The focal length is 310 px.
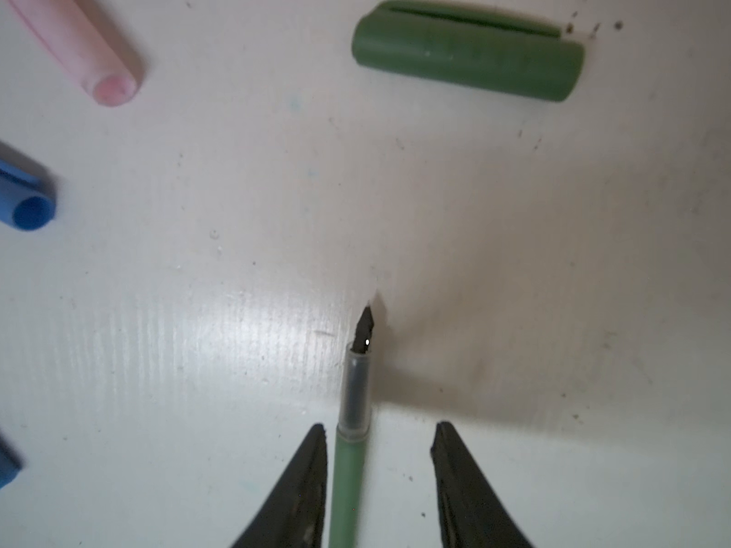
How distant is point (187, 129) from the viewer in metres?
0.10

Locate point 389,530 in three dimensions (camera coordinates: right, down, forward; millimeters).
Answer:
(10, 97, 126)

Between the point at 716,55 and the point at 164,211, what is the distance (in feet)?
0.55

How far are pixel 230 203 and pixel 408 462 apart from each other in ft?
0.35

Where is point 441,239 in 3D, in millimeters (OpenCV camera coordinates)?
(25, -11, 96)

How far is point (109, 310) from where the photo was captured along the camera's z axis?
0.12 metres

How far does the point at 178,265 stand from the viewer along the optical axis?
0.358 feet

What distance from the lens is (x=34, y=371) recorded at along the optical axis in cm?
12.9

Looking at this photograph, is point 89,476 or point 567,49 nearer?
point 567,49

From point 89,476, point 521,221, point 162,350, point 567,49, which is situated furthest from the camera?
point 89,476

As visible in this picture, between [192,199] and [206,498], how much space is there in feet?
0.38

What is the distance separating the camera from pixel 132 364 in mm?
122

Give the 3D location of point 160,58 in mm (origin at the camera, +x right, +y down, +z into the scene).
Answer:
(-61, -60, 93)

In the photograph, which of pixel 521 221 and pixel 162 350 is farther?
pixel 162 350

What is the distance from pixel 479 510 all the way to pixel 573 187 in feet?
0.27

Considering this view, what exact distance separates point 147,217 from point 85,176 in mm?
23

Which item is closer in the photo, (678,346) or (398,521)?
(678,346)

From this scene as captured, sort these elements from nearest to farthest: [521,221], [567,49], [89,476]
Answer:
[567,49] < [521,221] < [89,476]

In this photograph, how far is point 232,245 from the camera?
0.10 m

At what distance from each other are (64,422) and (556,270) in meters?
0.20

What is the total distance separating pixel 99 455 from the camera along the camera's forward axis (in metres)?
0.14

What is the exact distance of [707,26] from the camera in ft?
0.24

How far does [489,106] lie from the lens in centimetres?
8.6
